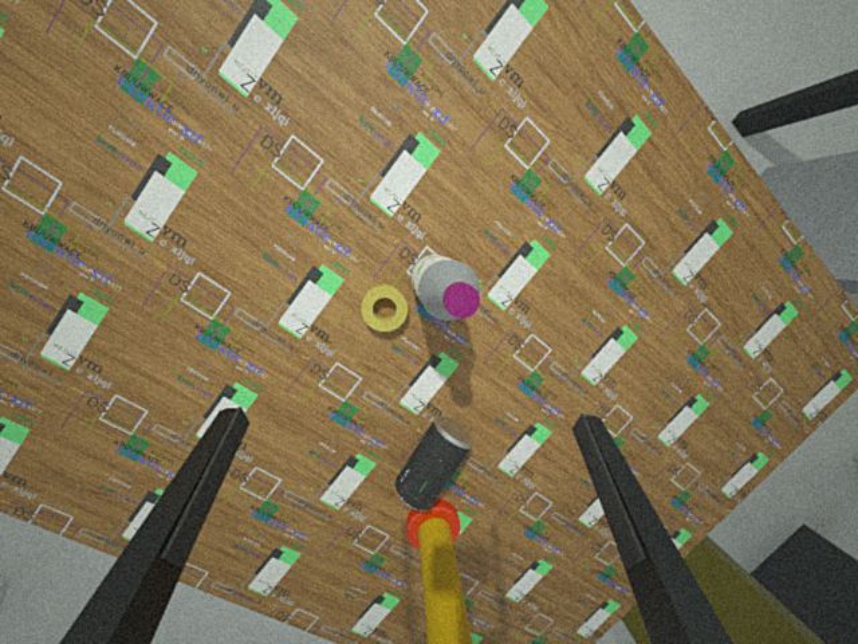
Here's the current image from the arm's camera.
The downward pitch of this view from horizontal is 74°.
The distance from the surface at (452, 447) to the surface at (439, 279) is 9.9 inches.
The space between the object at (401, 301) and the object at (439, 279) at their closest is 0.7 inches.
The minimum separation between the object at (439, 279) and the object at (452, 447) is 6.7 inches.
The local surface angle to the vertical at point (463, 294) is 90°.
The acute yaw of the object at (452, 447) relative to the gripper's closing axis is 61°.
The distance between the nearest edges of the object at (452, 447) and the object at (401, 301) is 5.8 inches.
